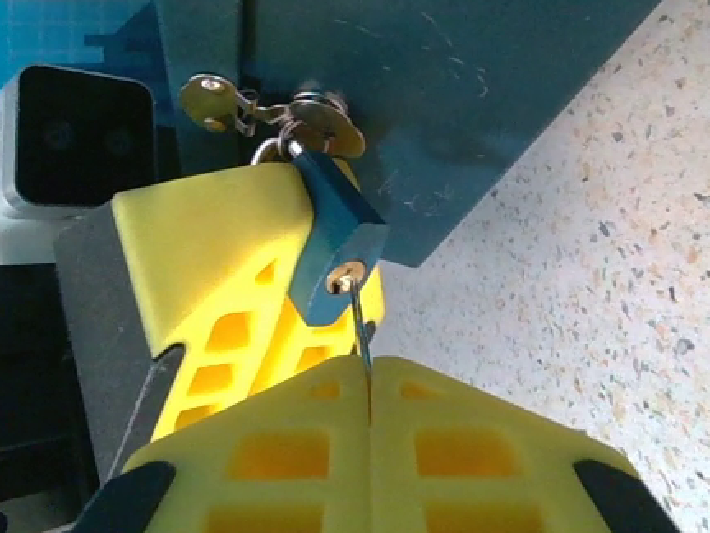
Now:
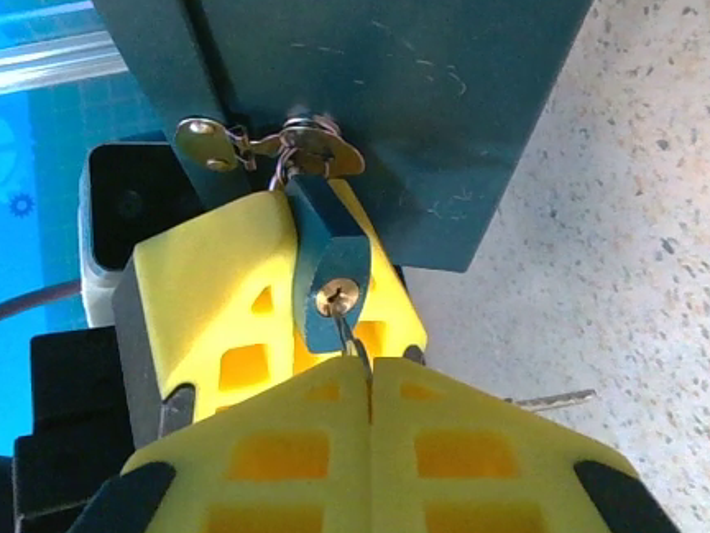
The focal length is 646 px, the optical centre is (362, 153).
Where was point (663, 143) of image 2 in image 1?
[617, 136]
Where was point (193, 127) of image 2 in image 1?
moved
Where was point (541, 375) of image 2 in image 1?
[452, 345]
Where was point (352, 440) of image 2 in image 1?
on the gripper
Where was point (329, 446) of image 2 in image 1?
on the gripper
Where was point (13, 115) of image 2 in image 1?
out of view
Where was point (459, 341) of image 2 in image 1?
hidden
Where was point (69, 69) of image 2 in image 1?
out of view
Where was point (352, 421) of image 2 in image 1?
on the gripper
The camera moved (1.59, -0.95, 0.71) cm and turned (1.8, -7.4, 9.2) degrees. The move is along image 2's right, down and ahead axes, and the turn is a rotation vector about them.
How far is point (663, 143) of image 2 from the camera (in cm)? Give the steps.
Same point in image 1: (617, 136)
Lens distortion: small
Without the rotation = (617, 136) rotated by (-1.8, 7.4, -9.2) degrees = (714, 106)
Disparity in x = 714 − 663 = 51 px
Pixels from centre = 714 − 362 = 352 px
Depth = (focal length × move right − pixels from centre × move ahead) / disparity = (646 × 1.59 − 352 × 0.71) / 51 = (1027.14 − 249.92) / 51 = 777.22 / 51 = 15.2 cm
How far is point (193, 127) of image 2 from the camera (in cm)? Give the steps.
Same point in image 1: it moved, so can't triangulate
Estimated depth ≈ 12.6 cm
